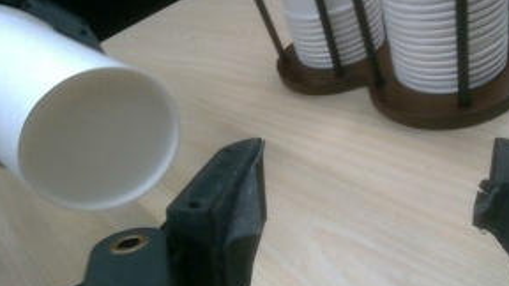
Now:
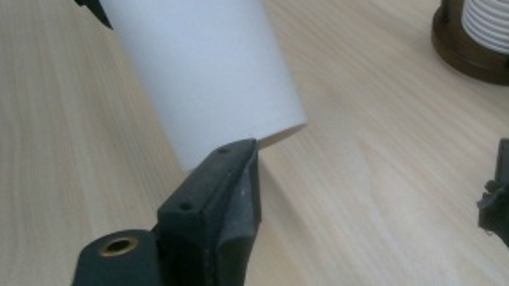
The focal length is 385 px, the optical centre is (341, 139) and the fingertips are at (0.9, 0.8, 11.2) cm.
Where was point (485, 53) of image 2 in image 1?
[320, 73]
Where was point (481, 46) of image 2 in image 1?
[315, 69]
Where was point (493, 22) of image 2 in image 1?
[312, 46]
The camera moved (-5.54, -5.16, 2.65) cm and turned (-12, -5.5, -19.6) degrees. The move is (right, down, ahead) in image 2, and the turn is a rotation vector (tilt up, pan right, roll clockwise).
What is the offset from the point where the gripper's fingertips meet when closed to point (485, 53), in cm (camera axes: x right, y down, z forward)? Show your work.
In image 1: (320, 73)
Lens distortion: small
With the camera's turn undone = (320, 73) rotated by (12, 5.5, 19.6) degrees = (395, -10)
Parallax in x = 395 - 485 = -90 px
Pixels from centre = 395 - 341 = 54 px
Depth = (focal length * move right - pixels from centre * move ahead) / parallax = (385 * (-5.54) - 54 * 2.65) / (-90) = (-2132.9 - 143.1) / (-90) = -2276 / (-90) = 25.3 cm
Right of the camera = (x - centre x) * depth / focal length = (485 - 341) * 25.3 / 385 = 9.5 cm
Down from the camera = (y - centre y) * depth / focal length = (53 - 139) * 25.3 / 385 = -5.7 cm
From the fingertips = (right, down, depth) - fingertips = (9.5, -5.7, 25.3) - (0.9, 0.8, 11.2) = (8.6, -6.5, 14.1) cm
Between the fingers? no
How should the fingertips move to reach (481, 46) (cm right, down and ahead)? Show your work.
In image 1: (315, 69)
Lens distortion: small
With the camera's turn undone = (315, 69) rotated by (12, 5.5, 19.6) degrees = (392, -16)
Parallax in x = 392 - 481 = -89 px
Pixels from centre = 392 - 341 = 51 px
Depth = (focal length * move right - pixels from centre * move ahead) / parallax = (385 * (-5.54) - 51 * 2.65) / (-89) = (-2132.9 - 135.15) / (-89) = -2268.05 / (-89) = 25.5 cm
Right of the camera = (x - centre x) * depth / focal length = (481 - 341) * 25.5 / 385 = 9.3 cm
Down from the camera = (y - centre y) * depth / focal length = (46 - 139) * 25.5 / 385 = -6.2 cm
From the fingertips = (right, down, depth) - fingertips = (9.3, -6.2, 25.5) - (0.9, 0.8, 11.2) = (8.4, -7.0, 14.3) cm
Between the fingers? no
